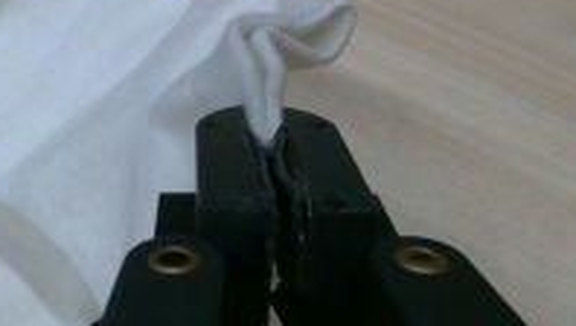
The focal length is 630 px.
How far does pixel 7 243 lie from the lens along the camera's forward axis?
178 mm

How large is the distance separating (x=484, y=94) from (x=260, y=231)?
0.430ft

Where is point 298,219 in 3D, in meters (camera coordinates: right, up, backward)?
(0.001, -0.007, -0.081)

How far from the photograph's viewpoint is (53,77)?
0.545 feet

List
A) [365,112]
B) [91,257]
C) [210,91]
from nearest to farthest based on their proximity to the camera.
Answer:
[210,91] < [91,257] < [365,112]

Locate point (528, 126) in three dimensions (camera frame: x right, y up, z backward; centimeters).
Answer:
(6.5, 1.0, -18.4)

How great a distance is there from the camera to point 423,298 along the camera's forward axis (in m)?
0.07

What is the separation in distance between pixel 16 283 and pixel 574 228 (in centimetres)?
14.8

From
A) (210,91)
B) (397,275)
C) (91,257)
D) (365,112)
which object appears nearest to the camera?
(397,275)

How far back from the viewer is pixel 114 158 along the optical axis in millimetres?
145

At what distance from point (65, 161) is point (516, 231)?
0.12 meters

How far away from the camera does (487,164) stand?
0.590 feet

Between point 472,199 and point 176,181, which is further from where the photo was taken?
point 472,199

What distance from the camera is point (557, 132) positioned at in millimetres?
183

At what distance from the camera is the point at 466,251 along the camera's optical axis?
0.552 ft

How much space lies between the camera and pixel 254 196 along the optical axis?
0.256 feet

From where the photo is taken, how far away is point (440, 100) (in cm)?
19.1

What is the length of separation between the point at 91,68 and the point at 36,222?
44 mm

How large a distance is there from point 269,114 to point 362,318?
3.6 cm

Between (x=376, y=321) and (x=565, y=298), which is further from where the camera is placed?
(x=565, y=298)

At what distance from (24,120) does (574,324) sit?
0.14 m

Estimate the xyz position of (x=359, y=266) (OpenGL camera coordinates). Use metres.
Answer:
(0.008, -0.012, -0.076)

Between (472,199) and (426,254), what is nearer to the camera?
(426,254)
